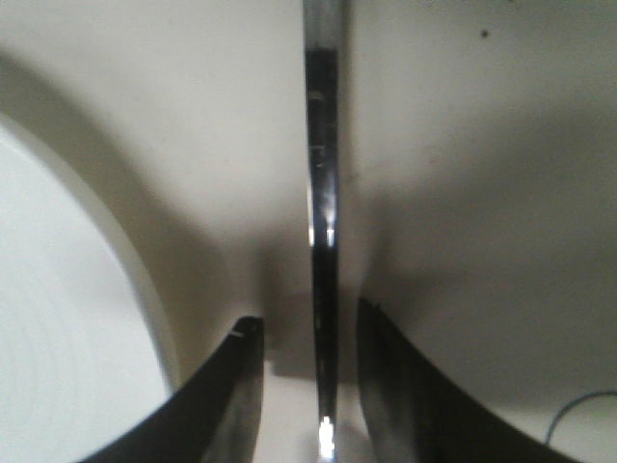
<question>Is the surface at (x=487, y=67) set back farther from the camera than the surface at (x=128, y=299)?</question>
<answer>no</answer>
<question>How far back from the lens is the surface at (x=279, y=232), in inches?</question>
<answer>From where the picture was taken, the surface at (x=279, y=232) is about 4.8 inches away.</answer>
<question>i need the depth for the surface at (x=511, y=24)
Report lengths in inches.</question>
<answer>Seen from the camera, the surface at (x=511, y=24) lies at a depth of 4.0 inches.</answer>
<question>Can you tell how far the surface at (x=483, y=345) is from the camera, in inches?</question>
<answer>From the lens, the surface at (x=483, y=345) is about 4.7 inches away.</answer>
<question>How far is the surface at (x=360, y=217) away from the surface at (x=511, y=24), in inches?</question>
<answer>The vector from the surface at (x=360, y=217) to the surface at (x=511, y=24) has a length of 2.1 inches.</answer>
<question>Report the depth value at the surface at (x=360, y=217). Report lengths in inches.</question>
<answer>Looking through the camera, the surface at (x=360, y=217) is about 4.6 inches away.</answer>
